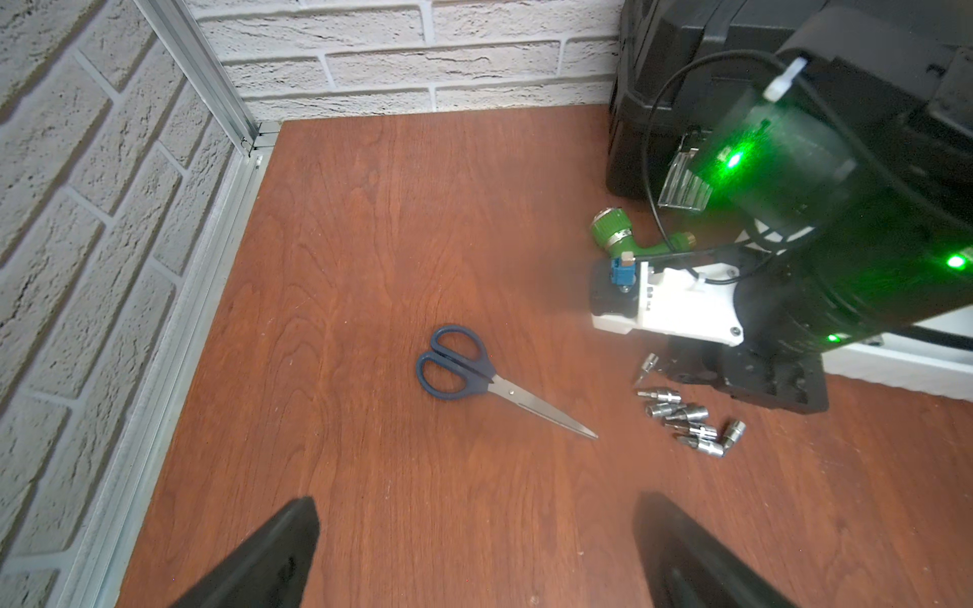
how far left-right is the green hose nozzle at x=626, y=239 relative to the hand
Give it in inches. 5.9 inches right
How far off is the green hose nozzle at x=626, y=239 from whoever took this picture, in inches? 13.6 inches
